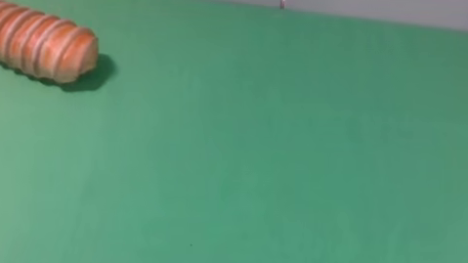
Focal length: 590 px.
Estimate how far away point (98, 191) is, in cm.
48.3
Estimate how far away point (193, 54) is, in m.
0.601
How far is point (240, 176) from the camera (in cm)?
49.5
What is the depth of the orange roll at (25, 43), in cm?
56.1
